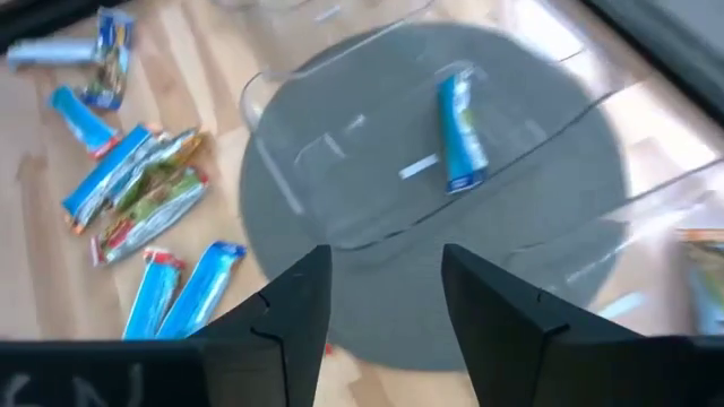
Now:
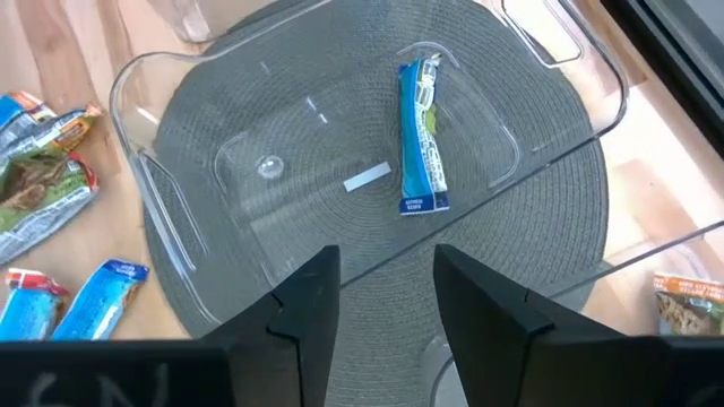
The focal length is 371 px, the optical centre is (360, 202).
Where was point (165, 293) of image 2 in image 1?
[261, 265]
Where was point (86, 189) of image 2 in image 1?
[200, 185]
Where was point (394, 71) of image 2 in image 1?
[433, 87]
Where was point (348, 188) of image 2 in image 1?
[404, 176]
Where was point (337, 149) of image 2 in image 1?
[392, 147]
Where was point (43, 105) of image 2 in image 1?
[163, 130]
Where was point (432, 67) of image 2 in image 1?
[465, 78]
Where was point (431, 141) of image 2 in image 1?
[469, 131]
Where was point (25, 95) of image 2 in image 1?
[151, 124]
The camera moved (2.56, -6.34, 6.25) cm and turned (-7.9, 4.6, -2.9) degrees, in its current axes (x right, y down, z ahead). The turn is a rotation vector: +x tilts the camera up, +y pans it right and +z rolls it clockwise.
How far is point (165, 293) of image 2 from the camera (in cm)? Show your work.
Same point in image 1: (261, 265)
Lens distortion: small
With the camera's turn undone = (261, 265) rotated by (7.9, -4.6, 2.9) degrees = (228, 208)
Parallax in y = 208 - 293 = -85 px
Pixels from centre = 208 - 202 = 6 px
Depth = (focal length * move down - pixels from centre * move ahead) / parallax = (371 * (-6.34) - 6 * 6.25) / (-85) = (-2352.14 - 37.5) / (-85) = -2389.64 / (-85) = 28.1 cm
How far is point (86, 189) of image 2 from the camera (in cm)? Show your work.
Same point in image 1: (200, 185)
Lens distortion: small
With the camera's turn undone = (200, 185) rotated by (7.9, -4.6, 2.9) degrees = (162, 122)
Parallax in x = 162 - 86 = 76 px
Pixels from centre = 162 - 360 = -198 px
Depth = (focal length * move right - pixels from centre * move ahead) / parallax = (371 * 2.56 - (-198) * 6.25) / 76 = (949.76 - (-1237.5)) / 76 = 2187.26 / 76 = 28.8 cm
